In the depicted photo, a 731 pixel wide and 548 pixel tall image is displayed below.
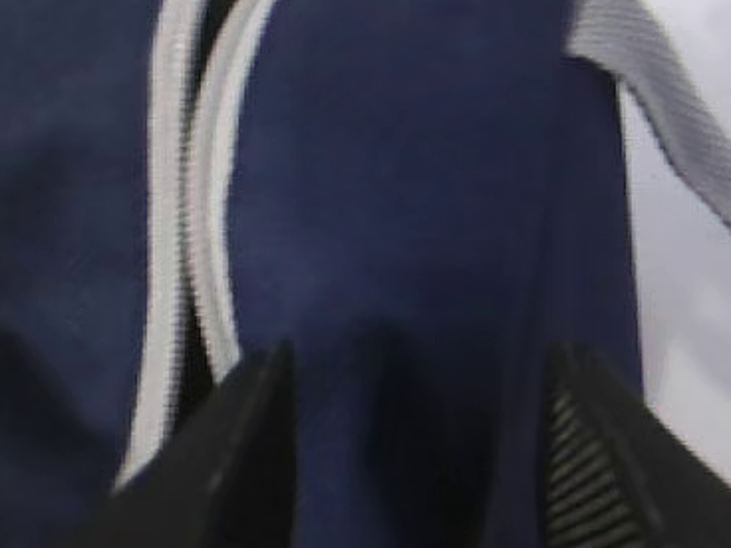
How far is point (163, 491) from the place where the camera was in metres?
0.09

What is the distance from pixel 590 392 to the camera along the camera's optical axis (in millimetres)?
102

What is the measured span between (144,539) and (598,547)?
1.64 inches

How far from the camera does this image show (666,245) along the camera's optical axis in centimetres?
38.4

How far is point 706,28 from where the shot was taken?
42.4 centimetres

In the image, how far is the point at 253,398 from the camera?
10.3 centimetres

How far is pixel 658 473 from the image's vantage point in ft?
0.29

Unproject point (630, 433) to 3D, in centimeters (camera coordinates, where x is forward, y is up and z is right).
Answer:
(9.4, -1.5, 2.6)

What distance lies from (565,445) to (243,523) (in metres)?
0.03

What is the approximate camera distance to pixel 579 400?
0.10 meters

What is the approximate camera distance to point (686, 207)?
1.276ft

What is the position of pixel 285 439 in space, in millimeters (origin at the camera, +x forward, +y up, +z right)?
(114, -19, -9)

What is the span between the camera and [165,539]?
0.262 feet

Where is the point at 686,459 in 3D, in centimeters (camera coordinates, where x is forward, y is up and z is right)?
(9.0, -1.7, 3.0)
